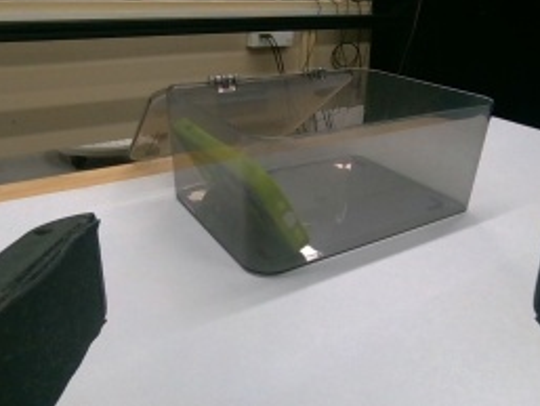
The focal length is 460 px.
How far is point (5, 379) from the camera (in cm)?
6.1
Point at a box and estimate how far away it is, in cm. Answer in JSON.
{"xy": [326, 156], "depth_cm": 28.9}
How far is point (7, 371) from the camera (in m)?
0.062
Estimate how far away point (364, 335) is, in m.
0.262
